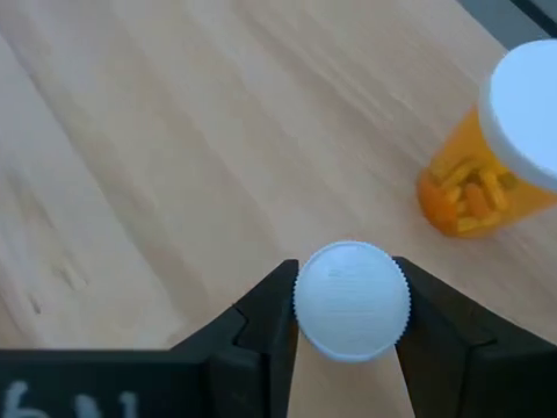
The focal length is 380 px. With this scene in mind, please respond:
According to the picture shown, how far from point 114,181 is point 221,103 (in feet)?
0.182

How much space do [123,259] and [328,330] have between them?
0.253 metres

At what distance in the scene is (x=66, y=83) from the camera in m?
0.171

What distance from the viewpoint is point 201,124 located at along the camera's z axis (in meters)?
0.165

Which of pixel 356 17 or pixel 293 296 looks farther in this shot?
pixel 356 17

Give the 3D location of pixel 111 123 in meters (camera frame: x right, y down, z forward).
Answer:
(-0.071, -0.036, 0.165)

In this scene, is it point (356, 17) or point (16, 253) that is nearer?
point (356, 17)

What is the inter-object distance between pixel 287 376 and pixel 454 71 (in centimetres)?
15.9

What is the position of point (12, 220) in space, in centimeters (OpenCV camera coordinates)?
(-20.7, 0.9, 30.4)

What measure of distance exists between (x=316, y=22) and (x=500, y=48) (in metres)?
0.092

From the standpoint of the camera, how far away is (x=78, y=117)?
0.544ft

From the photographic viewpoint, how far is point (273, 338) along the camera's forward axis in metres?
0.067

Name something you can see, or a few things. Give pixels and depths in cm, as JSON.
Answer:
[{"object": "big orange bottle", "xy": [515, 146], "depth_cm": 9.1}]

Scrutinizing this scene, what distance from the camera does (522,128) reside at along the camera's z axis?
0.091 meters

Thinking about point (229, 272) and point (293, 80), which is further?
point (293, 80)

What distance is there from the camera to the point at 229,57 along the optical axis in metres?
0.176

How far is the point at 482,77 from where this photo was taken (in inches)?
6.82

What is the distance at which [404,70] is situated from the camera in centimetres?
17.5
